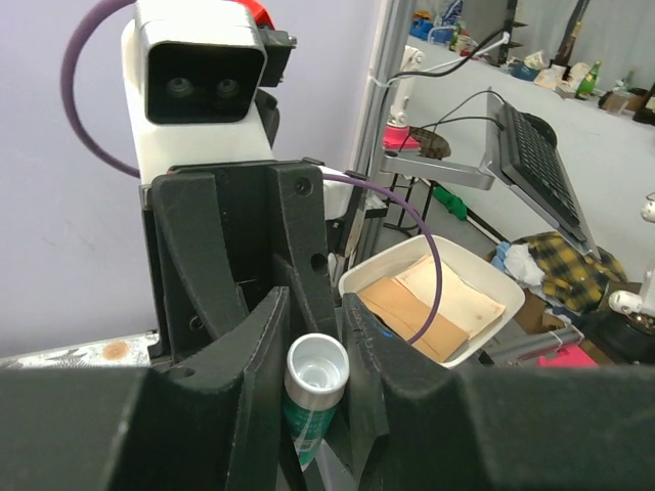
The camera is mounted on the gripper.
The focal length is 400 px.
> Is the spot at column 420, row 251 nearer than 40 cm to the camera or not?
No.
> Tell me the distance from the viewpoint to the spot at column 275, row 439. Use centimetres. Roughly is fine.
10 cm.
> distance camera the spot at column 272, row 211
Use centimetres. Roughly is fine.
17 cm.
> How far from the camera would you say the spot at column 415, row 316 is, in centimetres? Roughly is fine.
83 cm.
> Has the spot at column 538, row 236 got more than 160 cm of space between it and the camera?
Yes.
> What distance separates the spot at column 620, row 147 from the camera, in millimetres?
1970 mm.
